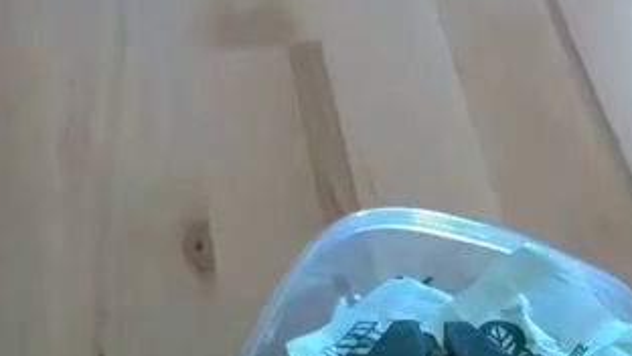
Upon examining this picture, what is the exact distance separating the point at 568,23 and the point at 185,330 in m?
0.175

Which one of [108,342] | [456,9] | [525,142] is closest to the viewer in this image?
[108,342]

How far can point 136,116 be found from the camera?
204mm

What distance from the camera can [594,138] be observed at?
220 mm

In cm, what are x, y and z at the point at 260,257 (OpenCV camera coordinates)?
(-1.5, 2.3, 18.7)

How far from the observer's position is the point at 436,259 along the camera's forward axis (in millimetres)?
145

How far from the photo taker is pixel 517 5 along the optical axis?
0.244m

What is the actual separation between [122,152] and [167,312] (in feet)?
0.164

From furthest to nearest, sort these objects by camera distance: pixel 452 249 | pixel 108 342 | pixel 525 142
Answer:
pixel 525 142
pixel 108 342
pixel 452 249

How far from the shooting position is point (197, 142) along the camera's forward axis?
0.202 m

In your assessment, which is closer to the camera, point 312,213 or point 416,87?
point 312,213

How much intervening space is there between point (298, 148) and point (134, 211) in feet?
0.168

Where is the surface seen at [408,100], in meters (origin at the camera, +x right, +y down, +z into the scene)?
(0.031, -0.025, 0.218)

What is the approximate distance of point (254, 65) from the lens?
0.712 feet

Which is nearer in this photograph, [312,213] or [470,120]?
[312,213]

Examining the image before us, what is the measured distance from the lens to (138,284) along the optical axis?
0.589ft

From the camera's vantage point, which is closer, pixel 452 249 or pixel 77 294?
pixel 452 249

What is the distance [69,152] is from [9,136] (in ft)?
0.056

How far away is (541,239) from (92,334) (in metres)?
0.132

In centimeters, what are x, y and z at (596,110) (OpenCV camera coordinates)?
(9.8, -2.4, 22.6)

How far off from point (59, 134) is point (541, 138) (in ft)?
0.490

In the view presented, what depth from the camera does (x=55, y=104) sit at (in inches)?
7.97

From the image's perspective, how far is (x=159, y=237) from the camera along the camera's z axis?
18.7 cm
